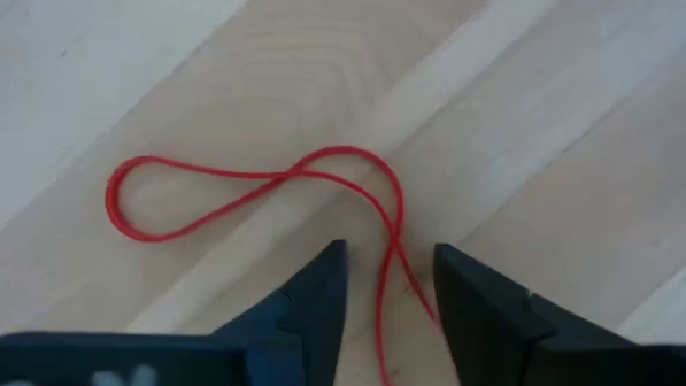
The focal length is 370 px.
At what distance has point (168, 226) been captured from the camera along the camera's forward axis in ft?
0.32

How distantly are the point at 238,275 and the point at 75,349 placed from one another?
61 millimetres

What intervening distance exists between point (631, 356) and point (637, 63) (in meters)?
0.08

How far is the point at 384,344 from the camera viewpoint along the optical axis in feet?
0.31

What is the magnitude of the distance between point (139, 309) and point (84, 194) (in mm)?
34

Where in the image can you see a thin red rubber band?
[252,194]

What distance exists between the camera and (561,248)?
0.09 m

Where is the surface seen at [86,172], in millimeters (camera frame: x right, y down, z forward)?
(-67, -5, 97)

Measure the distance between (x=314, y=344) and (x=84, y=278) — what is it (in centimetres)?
7.3

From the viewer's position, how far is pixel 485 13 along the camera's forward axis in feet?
0.30

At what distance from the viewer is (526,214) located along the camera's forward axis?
0.09 meters

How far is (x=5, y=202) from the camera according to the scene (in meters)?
0.10

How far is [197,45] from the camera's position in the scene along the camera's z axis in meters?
0.10

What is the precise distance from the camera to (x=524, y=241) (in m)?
0.09

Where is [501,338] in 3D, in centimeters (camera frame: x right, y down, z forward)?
(2.8, 2.6, 6.5)
